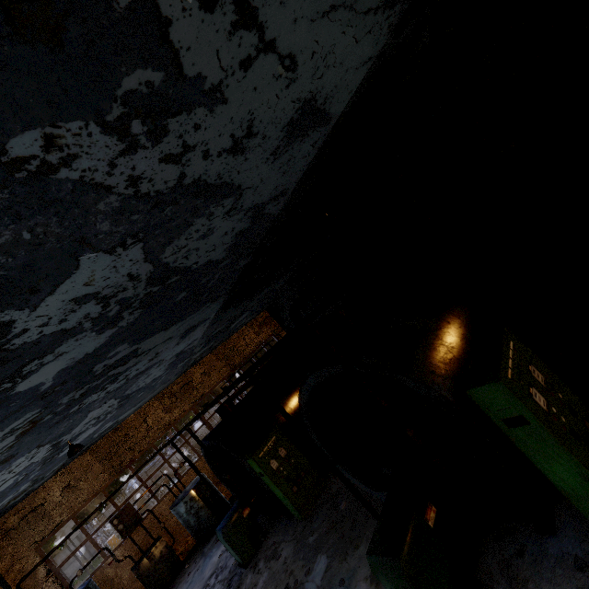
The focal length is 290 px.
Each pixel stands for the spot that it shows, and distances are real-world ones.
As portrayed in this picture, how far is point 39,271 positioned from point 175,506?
48.0 feet

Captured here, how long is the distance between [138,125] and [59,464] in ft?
49.4

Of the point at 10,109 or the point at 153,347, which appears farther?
the point at 153,347

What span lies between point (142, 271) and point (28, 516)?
14880 millimetres

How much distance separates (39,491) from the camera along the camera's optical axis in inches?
501

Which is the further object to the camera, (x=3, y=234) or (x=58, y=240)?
(x=58, y=240)

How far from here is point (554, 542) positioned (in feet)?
13.2

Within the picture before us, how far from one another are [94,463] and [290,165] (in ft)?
54.1

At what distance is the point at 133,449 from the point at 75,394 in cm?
1025

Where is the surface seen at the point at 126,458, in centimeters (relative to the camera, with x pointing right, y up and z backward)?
(-842, -823, -1476)

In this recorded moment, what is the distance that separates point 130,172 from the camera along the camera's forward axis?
305 centimetres

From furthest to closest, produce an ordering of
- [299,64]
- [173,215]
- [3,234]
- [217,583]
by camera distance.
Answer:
1. [217,583]
2. [173,215]
3. [299,64]
4. [3,234]

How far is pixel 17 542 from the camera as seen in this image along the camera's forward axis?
11.7 m

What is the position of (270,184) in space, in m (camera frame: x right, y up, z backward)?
(-0.48, 2.16, -5.79)

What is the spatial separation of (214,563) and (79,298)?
483 inches

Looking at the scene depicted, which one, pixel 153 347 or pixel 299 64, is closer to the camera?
pixel 299 64

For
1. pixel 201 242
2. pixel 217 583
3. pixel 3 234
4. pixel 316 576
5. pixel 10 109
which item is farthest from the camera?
pixel 217 583

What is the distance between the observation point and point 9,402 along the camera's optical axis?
16.4 feet

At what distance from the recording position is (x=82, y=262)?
359 cm

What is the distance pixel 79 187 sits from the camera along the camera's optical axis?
2.75 m

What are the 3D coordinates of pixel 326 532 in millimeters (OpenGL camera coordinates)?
(836, -6267, -7758)

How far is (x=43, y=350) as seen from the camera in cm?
448

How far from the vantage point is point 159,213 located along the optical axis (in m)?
3.95
